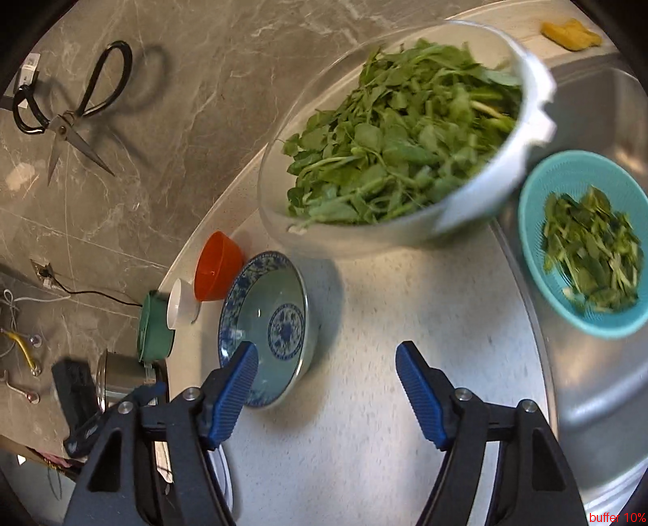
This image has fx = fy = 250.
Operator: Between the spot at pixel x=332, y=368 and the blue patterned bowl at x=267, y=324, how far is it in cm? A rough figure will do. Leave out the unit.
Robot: 9
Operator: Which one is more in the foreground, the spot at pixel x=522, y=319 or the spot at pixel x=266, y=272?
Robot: spot at pixel x=522, y=319
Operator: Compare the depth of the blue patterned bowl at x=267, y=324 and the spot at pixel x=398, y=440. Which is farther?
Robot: blue patterned bowl at x=267, y=324
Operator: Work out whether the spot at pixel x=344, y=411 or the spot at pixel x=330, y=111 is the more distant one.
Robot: spot at pixel x=330, y=111
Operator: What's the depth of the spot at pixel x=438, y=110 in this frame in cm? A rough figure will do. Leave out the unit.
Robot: 12
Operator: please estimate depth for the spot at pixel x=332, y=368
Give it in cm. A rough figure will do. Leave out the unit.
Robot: 22
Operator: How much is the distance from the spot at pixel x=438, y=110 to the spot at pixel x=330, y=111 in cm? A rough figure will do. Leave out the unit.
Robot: 16
